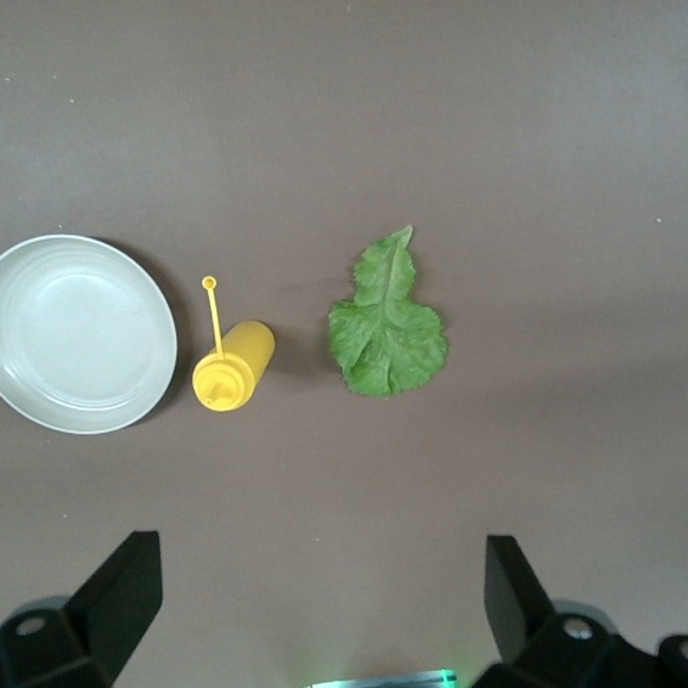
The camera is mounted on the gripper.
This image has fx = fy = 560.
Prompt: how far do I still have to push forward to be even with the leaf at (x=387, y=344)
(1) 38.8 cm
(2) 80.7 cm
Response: (1) 38.8 cm

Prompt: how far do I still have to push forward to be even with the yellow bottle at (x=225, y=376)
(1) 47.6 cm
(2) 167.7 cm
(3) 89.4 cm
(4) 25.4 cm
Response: (4) 25.4 cm

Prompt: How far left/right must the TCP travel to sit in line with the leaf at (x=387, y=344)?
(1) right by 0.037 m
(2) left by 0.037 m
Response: (1) right by 0.037 m

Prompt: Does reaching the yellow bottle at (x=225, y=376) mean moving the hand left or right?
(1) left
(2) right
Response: (1) left

